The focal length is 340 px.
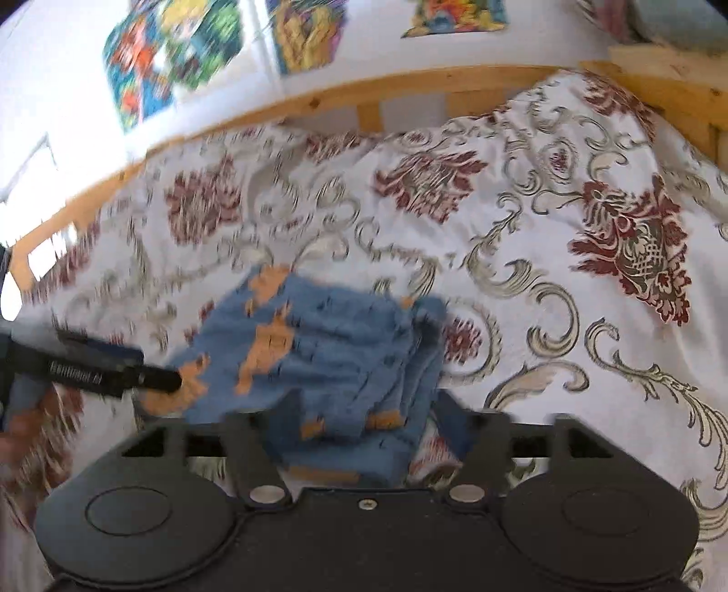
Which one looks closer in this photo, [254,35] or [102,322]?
[102,322]

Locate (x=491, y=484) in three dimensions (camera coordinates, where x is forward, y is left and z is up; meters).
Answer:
(0.056, -0.023, -0.033)

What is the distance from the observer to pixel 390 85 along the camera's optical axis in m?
0.582

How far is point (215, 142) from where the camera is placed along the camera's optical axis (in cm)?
56.4

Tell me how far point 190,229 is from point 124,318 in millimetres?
187

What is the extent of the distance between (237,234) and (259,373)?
306 mm

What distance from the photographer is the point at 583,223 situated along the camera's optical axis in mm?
305

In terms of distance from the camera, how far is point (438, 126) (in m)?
0.626

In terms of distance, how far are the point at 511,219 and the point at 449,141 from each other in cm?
25.3

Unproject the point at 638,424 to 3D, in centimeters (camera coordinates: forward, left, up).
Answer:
(14.4, -15.5, -6.4)

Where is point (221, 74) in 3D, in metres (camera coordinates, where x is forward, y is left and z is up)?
(0.632, 0.369, 0.594)

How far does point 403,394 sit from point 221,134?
0.654 metres

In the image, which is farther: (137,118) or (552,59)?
(137,118)

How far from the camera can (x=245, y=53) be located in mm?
597

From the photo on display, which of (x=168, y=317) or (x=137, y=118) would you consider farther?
(x=137, y=118)

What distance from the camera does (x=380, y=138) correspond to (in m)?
0.596

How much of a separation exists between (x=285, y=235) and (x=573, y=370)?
0.367m

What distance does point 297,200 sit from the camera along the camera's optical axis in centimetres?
51.1

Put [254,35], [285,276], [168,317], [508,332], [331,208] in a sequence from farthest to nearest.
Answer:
[254,35] > [331,208] > [168,317] > [285,276] > [508,332]

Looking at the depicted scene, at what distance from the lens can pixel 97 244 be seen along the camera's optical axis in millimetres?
394

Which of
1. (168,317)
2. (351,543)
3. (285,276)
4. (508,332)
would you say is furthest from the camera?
(168,317)

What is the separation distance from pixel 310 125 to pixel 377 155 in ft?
0.800

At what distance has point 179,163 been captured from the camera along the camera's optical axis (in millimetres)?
523
